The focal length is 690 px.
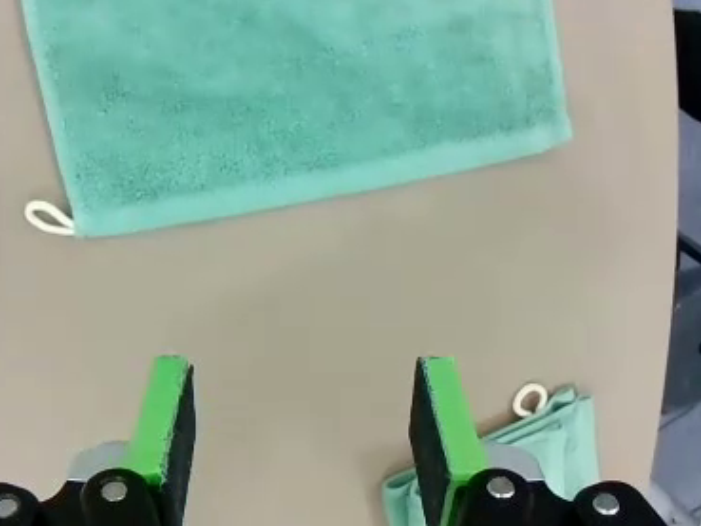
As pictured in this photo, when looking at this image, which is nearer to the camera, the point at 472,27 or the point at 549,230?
the point at 472,27

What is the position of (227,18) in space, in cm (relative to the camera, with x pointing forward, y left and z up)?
(38.9, 7.2, 14.6)

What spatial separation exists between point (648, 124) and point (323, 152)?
26.3 centimetres

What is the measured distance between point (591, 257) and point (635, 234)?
4.6 cm

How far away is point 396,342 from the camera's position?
0.493 metres

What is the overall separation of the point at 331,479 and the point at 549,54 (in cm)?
35.3

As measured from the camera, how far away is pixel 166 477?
0.113 m

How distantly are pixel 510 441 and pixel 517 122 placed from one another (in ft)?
0.822

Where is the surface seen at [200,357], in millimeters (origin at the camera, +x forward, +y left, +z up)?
(455, 100, -65)

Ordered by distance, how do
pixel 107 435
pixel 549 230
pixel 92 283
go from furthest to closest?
pixel 549 230
pixel 107 435
pixel 92 283

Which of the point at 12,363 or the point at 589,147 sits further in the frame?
the point at 589,147

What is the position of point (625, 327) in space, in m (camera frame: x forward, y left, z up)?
(0.556, -0.235, -0.057)

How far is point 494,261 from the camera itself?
0.495 m

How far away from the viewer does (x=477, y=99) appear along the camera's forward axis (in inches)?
17.72

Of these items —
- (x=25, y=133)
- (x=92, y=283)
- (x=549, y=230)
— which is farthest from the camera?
(x=549, y=230)

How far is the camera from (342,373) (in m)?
0.489

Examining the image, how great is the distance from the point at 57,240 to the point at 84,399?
0.115 m

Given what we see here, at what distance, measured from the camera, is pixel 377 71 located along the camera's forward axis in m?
0.424

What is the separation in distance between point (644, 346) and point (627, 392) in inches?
1.76

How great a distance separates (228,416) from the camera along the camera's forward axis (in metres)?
0.475

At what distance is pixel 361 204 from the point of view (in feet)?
1.485

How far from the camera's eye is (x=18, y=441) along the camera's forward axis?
43.7cm

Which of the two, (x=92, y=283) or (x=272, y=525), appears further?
(x=272, y=525)
